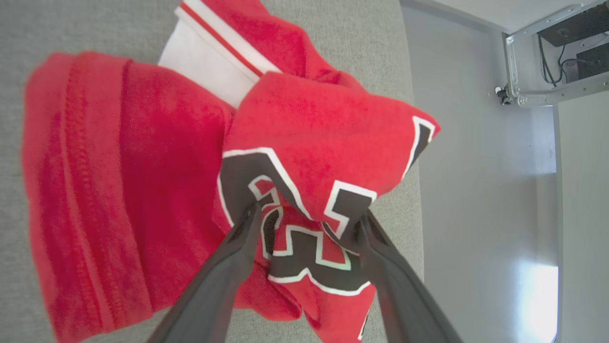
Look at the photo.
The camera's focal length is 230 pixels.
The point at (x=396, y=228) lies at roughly 8.1 in from the camera.
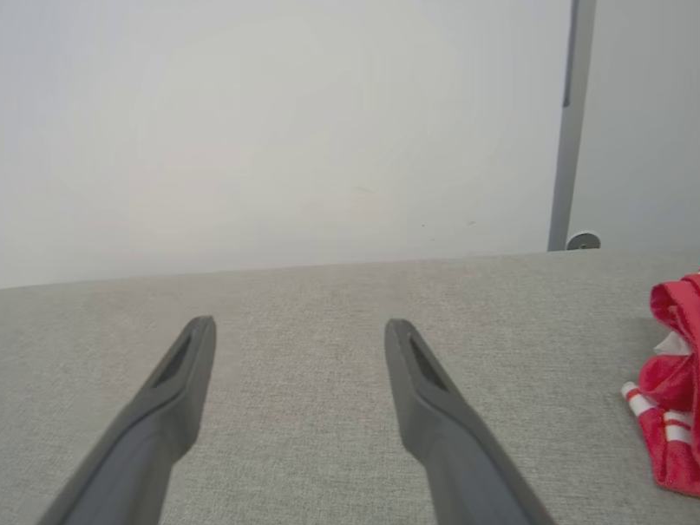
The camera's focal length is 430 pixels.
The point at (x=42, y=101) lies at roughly 23.6 in from the camera.
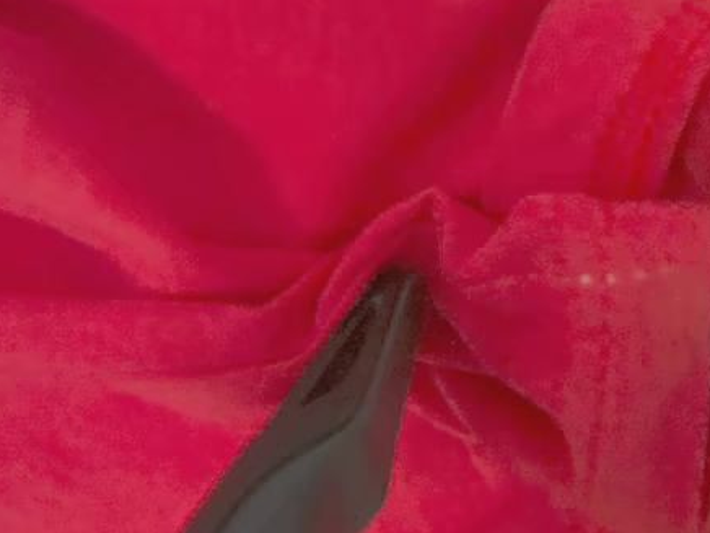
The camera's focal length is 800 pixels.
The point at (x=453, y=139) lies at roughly 3.7 in from the camera.
